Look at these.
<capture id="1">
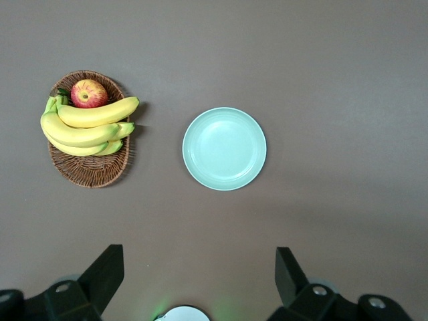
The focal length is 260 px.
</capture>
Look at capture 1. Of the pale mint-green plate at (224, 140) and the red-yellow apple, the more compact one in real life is the red-yellow apple.
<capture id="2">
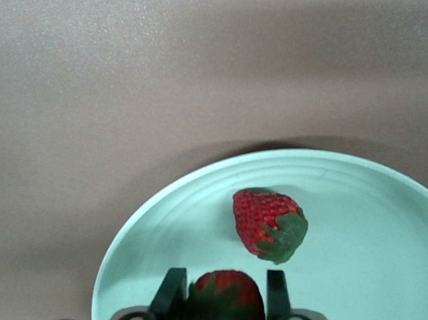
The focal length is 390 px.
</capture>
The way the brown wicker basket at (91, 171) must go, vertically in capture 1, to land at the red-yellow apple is up.
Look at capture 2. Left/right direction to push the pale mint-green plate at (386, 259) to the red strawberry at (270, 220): left.
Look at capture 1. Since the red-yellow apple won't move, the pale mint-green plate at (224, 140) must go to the left in the image to meet it.
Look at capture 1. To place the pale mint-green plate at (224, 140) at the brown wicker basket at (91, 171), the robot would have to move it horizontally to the left in the image.
